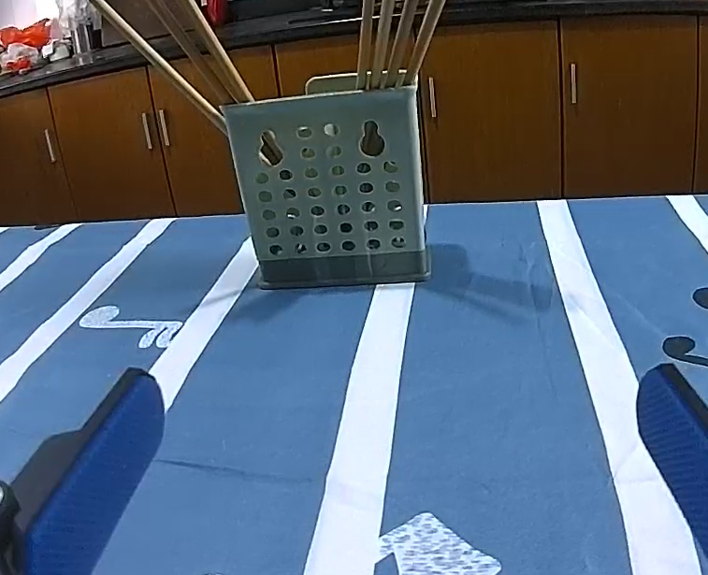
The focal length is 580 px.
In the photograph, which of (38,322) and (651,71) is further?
(651,71)

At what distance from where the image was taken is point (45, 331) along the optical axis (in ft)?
1.371

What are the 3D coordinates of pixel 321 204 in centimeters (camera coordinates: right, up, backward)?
(-2.3, 5.8, -40.3)

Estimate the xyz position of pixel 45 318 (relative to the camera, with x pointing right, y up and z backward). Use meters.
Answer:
(-0.260, -0.033, -0.435)

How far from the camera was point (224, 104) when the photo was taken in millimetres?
370

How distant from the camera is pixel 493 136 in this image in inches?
58.74

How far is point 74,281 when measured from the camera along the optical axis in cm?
49.3

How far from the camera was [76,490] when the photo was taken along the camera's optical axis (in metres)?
0.082

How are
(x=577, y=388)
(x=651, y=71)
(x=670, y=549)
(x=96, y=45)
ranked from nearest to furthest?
(x=670, y=549), (x=577, y=388), (x=651, y=71), (x=96, y=45)

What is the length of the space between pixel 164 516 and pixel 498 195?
1.461 m

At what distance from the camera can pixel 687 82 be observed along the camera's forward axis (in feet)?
4.394

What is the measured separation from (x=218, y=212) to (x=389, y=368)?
144.3cm

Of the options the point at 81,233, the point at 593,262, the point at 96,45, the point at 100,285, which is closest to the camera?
the point at 593,262

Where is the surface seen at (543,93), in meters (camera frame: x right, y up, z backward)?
(0.506, 0.512, -1.416)

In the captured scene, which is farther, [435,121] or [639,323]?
[435,121]

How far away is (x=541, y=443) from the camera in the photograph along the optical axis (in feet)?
0.872

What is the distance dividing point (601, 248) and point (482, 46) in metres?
1.122

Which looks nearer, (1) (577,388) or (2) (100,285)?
(1) (577,388)

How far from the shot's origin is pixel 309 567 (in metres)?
0.223

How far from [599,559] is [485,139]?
4.656ft

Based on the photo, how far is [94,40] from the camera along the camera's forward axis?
1.951m

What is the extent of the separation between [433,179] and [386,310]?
48.65 inches

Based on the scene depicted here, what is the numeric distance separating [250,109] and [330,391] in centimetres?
19.0
